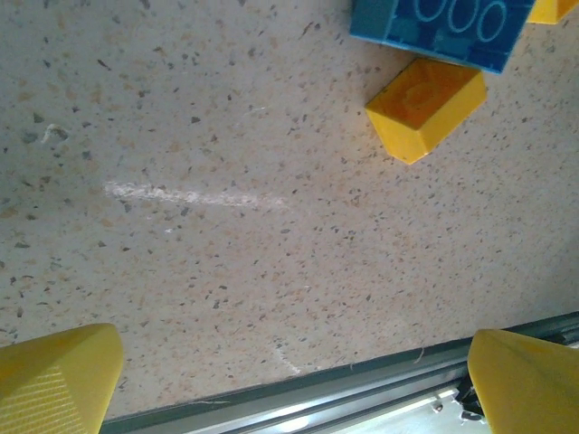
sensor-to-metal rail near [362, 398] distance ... 29.5 cm.
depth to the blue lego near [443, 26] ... 12.0 cm.
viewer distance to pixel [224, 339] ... 18.0 cm.
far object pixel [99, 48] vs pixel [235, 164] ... Pixel [235, 164].
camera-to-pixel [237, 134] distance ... 12.7 cm.
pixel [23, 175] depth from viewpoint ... 10.4 cm.
